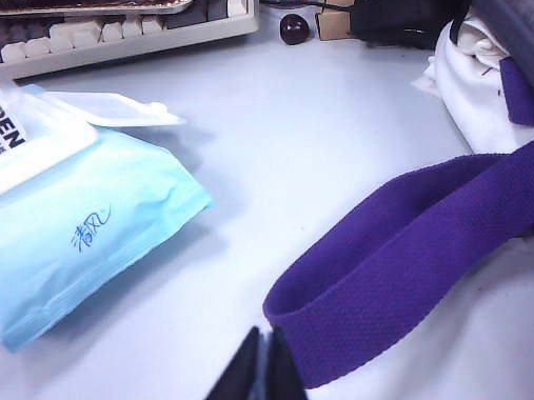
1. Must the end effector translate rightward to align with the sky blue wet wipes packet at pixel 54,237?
nope
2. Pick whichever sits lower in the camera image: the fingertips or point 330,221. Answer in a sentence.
The fingertips are lower in the camera image.
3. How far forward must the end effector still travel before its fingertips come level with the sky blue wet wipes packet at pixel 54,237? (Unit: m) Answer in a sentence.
In the gripper's forward direction, the gap from the tips to the sky blue wet wipes packet at pixel 54,237 measures 0.114 m.
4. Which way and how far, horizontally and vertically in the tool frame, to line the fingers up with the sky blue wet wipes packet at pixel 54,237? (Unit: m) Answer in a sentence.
The gripper should go 0.119 m to the left and 0.080 m down.
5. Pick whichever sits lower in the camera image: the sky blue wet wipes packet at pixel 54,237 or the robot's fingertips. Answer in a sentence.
In the camera image, the robot's fingertips appear lower than the sky blue wet wipes packet at pixel 54,237.
